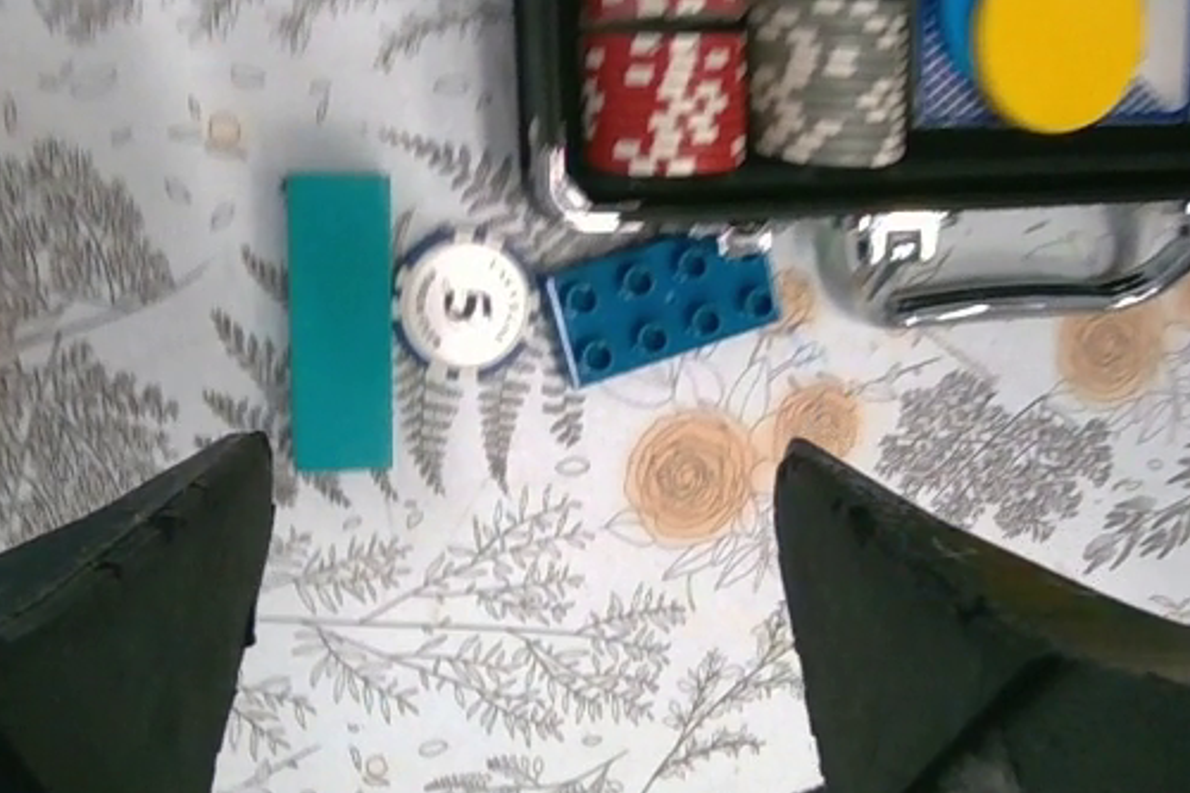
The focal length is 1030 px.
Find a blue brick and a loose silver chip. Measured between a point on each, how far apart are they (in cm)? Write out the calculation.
Blue brick: pixel (658, 303), depth ≈ 27.8 cm
Loose silver chip: pixel (465, 303), depth ≈ 27.3 cm
Gap across the image ≈ 5.2 cm
Depth gap = 27.8 - 27.3 = 0.5 cm
Straight-line distance = sqrt(gap across the image^2 + depth gap^2) = sqrt(5.2^2 + 0.5^2) = 5.2 cm
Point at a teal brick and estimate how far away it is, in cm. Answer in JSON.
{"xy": [339, 315], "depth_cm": 25.6}
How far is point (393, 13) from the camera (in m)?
0.260
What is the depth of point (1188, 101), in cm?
28.7
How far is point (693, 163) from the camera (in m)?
0.234
